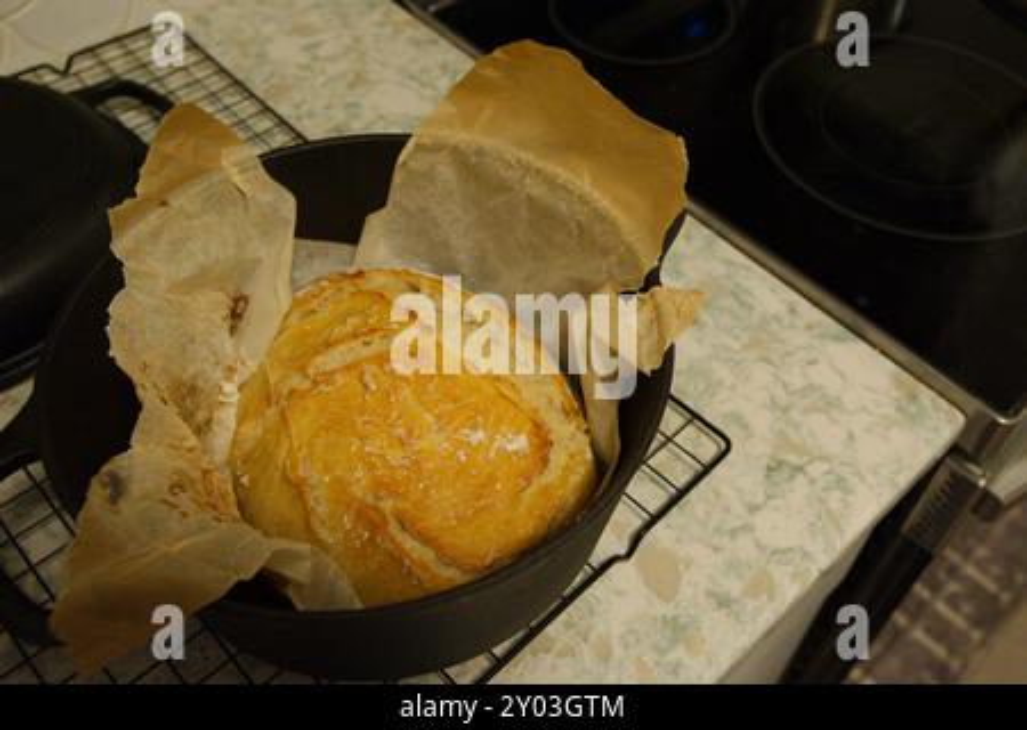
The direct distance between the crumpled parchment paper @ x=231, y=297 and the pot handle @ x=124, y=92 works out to 0.286 metres.
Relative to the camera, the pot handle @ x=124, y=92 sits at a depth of 0.922 metres.
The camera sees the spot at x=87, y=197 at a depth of 0.794 metres.
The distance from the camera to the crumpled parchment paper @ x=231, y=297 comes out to 0.710 metres.
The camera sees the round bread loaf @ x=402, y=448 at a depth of 0.647 metres.
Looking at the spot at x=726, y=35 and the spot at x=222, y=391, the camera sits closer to the spot at x=222, y=391.
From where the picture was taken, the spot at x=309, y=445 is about 0.652 metres away.
